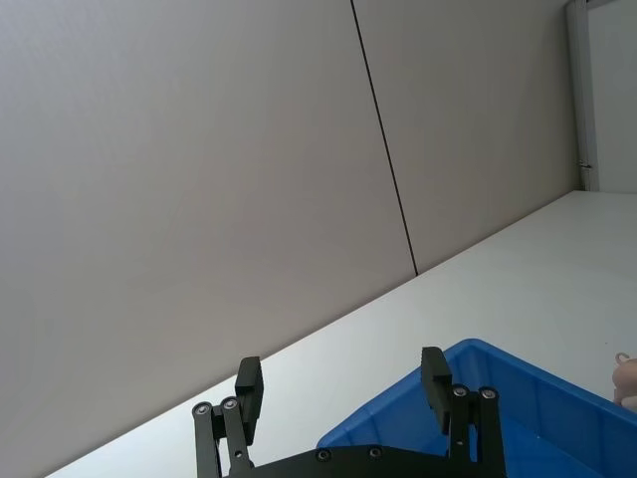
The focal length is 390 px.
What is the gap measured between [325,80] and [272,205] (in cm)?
18.7

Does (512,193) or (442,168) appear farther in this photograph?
(512,193)

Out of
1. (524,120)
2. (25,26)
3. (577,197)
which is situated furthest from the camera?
(577,197)

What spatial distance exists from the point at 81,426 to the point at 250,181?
14.22 inches

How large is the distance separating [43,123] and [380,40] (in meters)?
0.439

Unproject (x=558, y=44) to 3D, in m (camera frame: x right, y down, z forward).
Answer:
(0.436, -0.344, 0.708)

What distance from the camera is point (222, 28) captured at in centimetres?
47.1

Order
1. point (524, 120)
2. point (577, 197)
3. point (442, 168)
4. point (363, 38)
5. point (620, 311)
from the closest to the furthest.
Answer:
point (620, 311) < point (363, 38) < point (442, 168) < point (524, 120) < point (577, 197)

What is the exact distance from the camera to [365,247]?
60.5 centimetres

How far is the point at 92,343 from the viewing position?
459mm

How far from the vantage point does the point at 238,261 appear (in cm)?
52.2

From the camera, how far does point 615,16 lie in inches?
24.74

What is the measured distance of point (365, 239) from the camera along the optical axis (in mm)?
603

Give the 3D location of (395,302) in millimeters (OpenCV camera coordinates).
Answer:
(114, 104, 591)

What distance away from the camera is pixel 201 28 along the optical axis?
461mm

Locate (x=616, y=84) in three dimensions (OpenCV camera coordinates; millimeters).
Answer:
(504, -253, 660)

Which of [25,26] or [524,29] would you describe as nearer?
[25,26]

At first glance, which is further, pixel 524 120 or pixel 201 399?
pixel 524 120

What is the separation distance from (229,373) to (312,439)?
190mm

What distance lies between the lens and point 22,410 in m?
0.437

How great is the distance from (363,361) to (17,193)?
42.9cm

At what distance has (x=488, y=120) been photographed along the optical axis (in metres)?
0.669

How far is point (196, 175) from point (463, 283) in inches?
16.07
